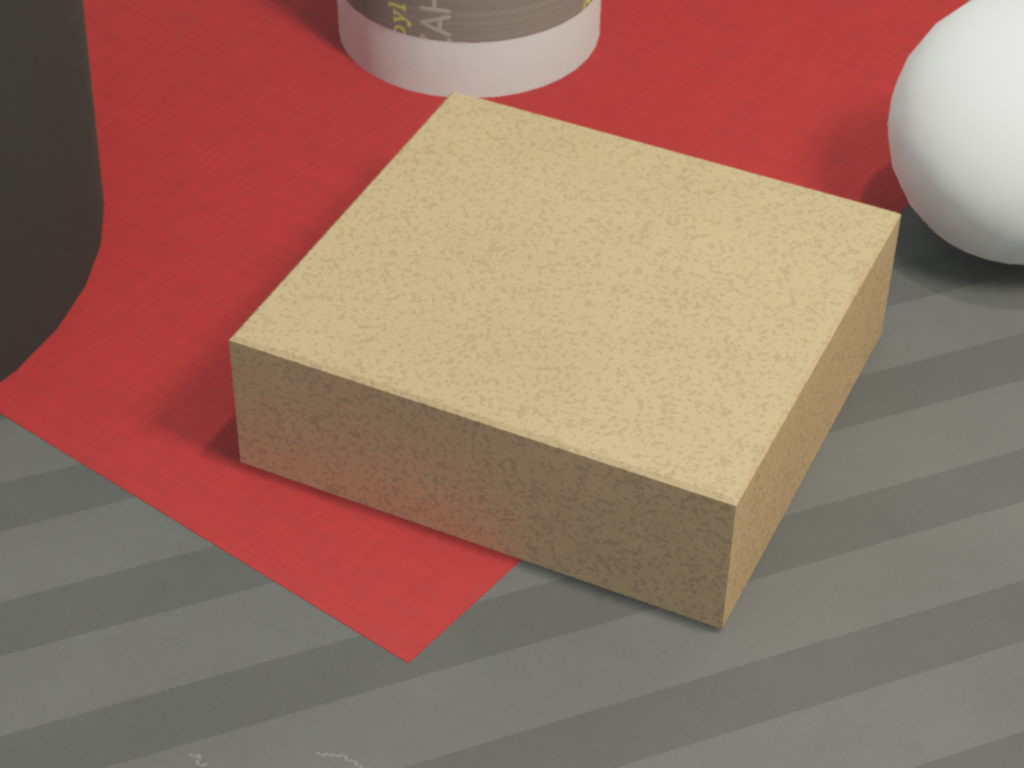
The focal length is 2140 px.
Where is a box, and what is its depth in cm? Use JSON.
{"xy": [570, 350], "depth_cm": 38.2}
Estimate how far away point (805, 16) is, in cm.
52.9
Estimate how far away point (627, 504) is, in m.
0.365
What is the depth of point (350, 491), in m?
0.395
